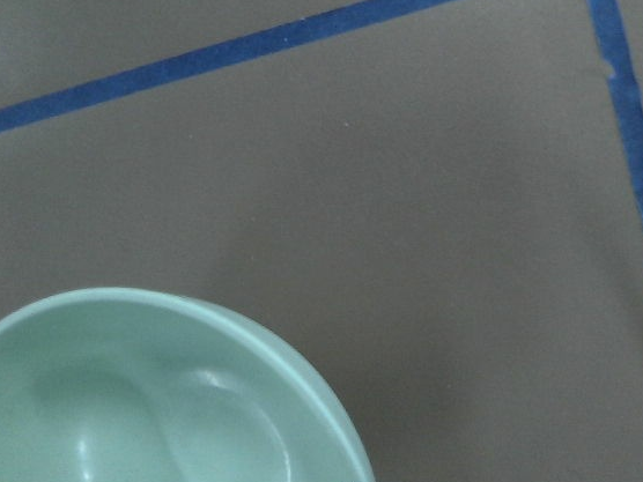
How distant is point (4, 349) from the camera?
18.1 centimetres

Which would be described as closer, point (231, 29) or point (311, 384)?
point (311, 384)

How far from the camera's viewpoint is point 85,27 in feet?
0.73

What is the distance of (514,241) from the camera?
19.3 centimetres

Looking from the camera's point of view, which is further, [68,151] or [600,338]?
[68,151]

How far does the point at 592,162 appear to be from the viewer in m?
0.19

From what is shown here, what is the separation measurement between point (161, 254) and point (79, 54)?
0.301ft

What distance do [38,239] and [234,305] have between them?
0.298 feet

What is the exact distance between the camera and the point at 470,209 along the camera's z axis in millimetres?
195

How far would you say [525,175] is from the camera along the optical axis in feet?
0.63

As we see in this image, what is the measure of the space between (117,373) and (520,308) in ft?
0.49

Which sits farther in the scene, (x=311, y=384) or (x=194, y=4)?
(x=194, y=4)

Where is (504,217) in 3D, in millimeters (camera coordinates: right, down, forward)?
(67, -8, 193)

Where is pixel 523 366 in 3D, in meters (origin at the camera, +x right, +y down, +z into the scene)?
(0.073, 0.045, 0.193)

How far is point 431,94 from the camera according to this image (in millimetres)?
197

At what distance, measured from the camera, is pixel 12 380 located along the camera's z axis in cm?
18.7

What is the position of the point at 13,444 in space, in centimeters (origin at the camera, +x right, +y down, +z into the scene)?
(-10.9, 7.2, 19.2)

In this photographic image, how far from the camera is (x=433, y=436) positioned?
0.654 ft

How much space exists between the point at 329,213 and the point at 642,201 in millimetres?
111

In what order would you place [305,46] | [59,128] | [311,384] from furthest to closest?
[59,128], [305,46], [311,384]

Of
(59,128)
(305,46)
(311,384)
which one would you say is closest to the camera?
(311,384)

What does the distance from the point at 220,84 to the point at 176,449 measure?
14.2 cm

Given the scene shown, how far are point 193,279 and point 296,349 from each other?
50mm
